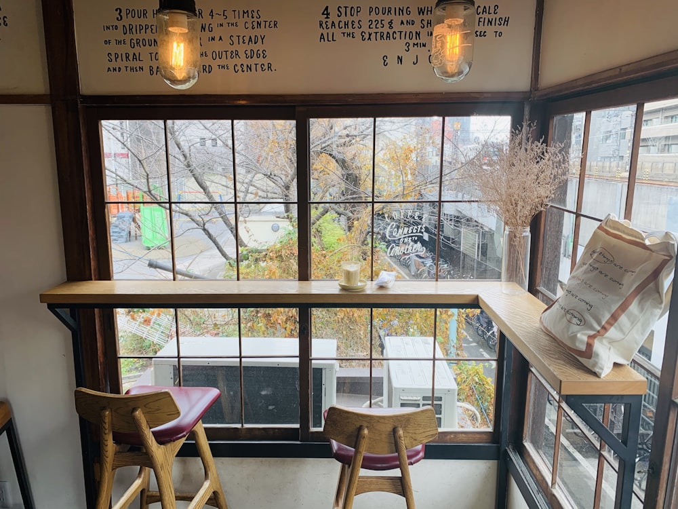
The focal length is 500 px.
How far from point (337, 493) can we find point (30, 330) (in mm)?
1697

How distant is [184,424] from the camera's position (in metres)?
1.99

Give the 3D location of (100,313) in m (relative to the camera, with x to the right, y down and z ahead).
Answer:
(-1.18, 0.29, 2.47)

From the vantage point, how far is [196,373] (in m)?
2.59

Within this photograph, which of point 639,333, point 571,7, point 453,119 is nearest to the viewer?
point 639,333

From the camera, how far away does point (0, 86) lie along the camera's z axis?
228cm

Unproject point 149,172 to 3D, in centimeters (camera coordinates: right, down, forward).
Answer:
(-91, -40, 240)

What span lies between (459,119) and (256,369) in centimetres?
157

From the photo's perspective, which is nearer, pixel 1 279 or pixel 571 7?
pixel 571 7

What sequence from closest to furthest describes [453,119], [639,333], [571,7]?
[639,333] → [571,7] → [453,119]

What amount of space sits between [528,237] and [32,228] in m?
2.26

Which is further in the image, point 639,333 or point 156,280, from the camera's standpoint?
point 156,280

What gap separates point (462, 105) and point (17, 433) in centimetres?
274

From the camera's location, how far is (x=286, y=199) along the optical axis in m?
2.40

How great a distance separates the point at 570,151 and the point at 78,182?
217 centimetres

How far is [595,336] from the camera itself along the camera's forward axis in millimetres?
1348

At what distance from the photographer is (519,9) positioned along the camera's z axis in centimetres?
217

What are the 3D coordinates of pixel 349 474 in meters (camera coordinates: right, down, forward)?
(0.04, 0.77, 1.76)

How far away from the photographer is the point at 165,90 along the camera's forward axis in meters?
2.27

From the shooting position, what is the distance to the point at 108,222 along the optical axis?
8.01ft

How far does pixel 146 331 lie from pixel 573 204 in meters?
2.09

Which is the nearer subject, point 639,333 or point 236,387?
point 639,333

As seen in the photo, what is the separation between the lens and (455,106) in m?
2.28
